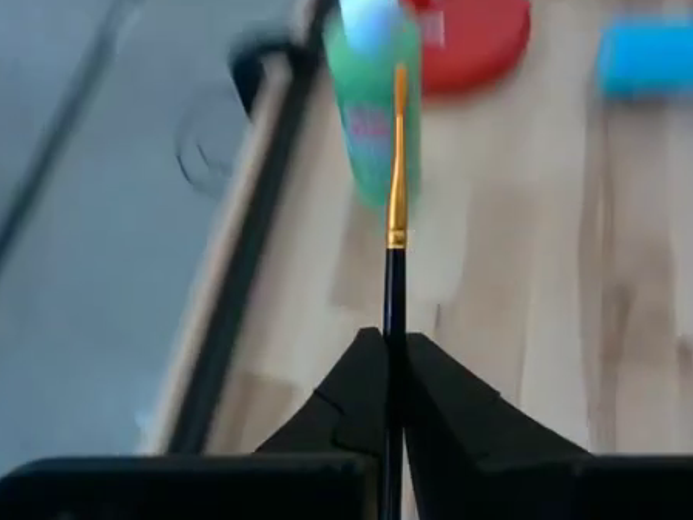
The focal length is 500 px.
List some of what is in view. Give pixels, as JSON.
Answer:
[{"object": "thin paintbrush", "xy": [394, 184]}]

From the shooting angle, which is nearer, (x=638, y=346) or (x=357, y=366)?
(x=357, y=366)

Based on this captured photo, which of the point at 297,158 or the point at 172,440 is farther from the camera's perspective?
the point at 297,158

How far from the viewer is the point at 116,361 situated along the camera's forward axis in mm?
1240

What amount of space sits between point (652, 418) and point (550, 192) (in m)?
0.16

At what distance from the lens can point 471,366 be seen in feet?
1.02

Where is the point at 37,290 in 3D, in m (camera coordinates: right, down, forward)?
(-0.847, 0.085, 1.357)

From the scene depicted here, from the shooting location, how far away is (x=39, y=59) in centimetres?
174.5

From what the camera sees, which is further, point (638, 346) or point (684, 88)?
point (684, 88)

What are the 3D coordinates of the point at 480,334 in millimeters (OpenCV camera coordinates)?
(86, 47, 320)

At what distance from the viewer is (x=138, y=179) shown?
1.46m

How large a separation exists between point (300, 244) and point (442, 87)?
165mm

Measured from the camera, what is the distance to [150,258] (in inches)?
53.07

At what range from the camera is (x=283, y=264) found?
0.36m

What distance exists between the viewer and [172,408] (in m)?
0.31

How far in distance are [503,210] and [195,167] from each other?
1.25m

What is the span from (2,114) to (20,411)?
1021 mm

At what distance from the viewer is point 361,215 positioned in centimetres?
36.7
